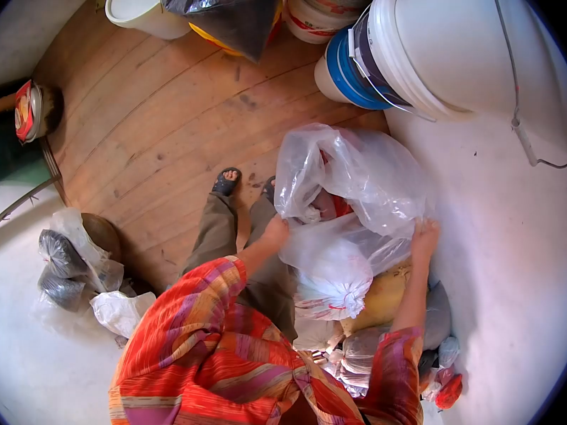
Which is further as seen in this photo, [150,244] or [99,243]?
[150,244]

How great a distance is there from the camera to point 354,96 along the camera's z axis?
0.585 m

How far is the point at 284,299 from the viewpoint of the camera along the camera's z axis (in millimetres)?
562

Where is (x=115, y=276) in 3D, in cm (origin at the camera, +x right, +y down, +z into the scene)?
(-96.7, 37.4, 94.5)

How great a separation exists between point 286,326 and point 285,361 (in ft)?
1.108

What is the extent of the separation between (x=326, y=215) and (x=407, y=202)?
425mm

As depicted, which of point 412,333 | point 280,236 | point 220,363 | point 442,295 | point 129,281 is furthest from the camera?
point 129,281

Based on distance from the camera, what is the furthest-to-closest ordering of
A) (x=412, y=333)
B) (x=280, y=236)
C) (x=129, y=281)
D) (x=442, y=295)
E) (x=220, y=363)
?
(x=129, y=281)
(x=442, y=295)
(x=280, y=236)
(x=412, y=333)
(x=220, y=363)

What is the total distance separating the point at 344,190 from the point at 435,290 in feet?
2.961

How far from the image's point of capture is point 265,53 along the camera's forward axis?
807 millimetres

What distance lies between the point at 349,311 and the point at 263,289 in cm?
29.7

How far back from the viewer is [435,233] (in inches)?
17.69

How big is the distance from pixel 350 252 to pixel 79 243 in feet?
4.292

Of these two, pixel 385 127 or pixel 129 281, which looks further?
pixel 129 281

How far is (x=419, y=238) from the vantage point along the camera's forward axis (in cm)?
44.4

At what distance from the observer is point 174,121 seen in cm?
91.8

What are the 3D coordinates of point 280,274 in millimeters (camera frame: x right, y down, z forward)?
(-7, 189, 647)

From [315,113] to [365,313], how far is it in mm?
1023

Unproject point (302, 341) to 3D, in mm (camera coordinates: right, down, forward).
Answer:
(106, 665, 986)

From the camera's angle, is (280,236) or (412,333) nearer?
(412,333)

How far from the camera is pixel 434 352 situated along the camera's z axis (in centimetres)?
86.2

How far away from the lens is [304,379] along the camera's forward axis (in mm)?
198

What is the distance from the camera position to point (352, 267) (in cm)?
70.9
